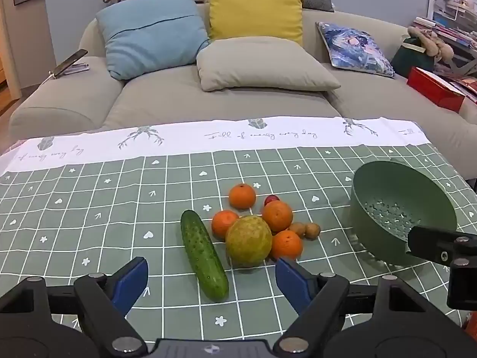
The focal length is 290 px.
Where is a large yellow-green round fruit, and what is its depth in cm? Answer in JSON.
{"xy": [248, 236], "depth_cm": 35.4}
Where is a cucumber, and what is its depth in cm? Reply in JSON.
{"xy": [206, 265], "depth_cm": 35.0}
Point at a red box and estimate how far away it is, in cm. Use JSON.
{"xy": [429, 86], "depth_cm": 88.7}
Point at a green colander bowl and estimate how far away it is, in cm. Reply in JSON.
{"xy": [392, 198], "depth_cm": 45.3}
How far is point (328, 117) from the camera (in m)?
0.750
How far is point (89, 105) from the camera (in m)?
0.794
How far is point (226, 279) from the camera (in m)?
0.343
